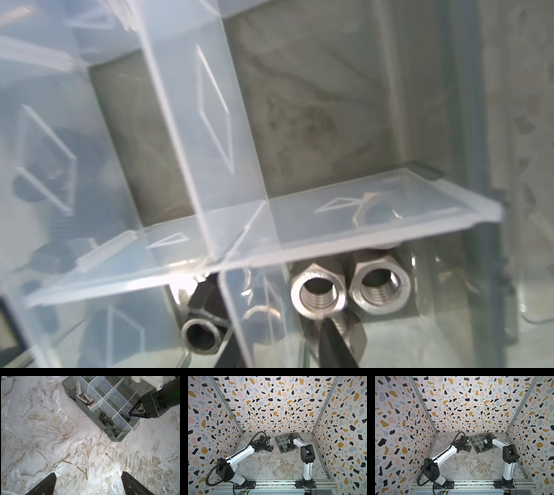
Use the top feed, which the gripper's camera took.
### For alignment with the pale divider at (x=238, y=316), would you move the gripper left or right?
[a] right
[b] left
b

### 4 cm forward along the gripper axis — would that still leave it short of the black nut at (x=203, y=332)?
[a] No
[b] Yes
a

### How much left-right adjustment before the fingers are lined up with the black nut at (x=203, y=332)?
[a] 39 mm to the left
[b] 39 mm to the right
a

